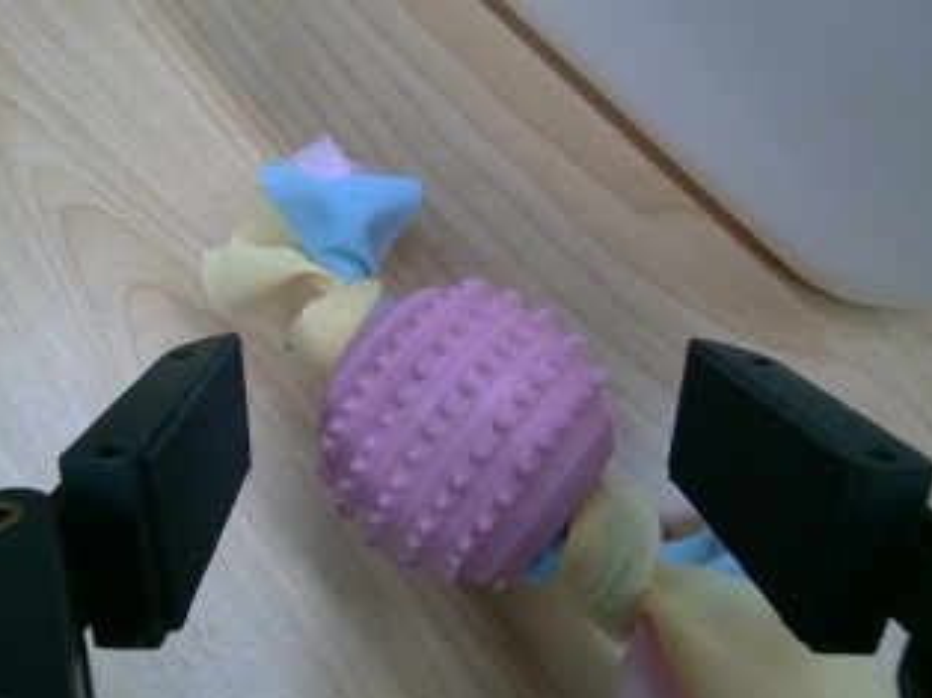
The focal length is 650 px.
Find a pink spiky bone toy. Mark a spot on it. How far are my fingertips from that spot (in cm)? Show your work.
Where the fingertips would meet: at (459, 393), depth ≈ 11.2 cm
Pink spiky bone toy: at (464, 417), depth ≈ 10.2 cm
Ahead = object depth − fingertip depth = 10.2 − 11.2 = -1.0 cm
Right of the fingertips ≈ 0.0 cm
Down from the fingertips ≈ 0.3 cm
Straight-line distance = √(ahead² + right² + down²) = √((-1.0)² + 0.0² + 0.3²) = 1.0 cm
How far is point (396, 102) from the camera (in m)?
0.180
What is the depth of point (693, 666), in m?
0.101
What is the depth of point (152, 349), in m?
0.160
